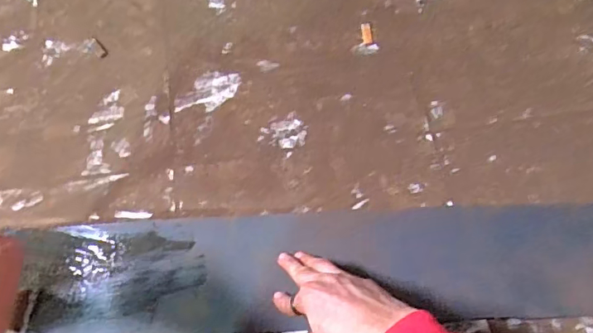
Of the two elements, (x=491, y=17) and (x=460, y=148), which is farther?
(x=491, y=17)

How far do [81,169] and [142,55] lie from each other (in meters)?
0.167

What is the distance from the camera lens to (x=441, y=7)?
2.149ft

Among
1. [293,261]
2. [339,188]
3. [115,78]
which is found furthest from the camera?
[115,78]

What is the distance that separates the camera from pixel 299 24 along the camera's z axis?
63.8cm

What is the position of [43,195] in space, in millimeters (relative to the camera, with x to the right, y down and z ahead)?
(-285, 33, 554)

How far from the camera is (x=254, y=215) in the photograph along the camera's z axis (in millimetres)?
532

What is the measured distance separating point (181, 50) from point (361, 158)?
0.888 feet

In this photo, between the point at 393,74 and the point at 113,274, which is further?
the point at 393,74

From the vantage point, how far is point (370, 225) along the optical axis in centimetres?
52.6

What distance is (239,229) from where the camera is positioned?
1.724 feet

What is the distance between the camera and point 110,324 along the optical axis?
1.598 ft

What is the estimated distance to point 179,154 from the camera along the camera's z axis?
56.8 centimetres

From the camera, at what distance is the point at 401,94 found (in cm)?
60.0

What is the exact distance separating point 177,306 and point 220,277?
0.167ft

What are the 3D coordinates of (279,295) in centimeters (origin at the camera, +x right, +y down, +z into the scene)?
(-1.7, 12.8, 48.8)

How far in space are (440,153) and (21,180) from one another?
18.82 inches

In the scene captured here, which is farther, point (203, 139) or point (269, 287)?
point (203, 139)

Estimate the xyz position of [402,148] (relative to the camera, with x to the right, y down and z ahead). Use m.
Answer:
(0.123, -0.021, 0.566)

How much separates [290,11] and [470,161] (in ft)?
0.982

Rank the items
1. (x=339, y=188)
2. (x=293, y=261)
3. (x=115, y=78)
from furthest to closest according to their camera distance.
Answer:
1. (x=115, y=78)
2. (x=339, y=188)
3. (x=293, y=261)

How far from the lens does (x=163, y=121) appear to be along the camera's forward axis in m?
0.587

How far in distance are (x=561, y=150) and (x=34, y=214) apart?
23.37 inches
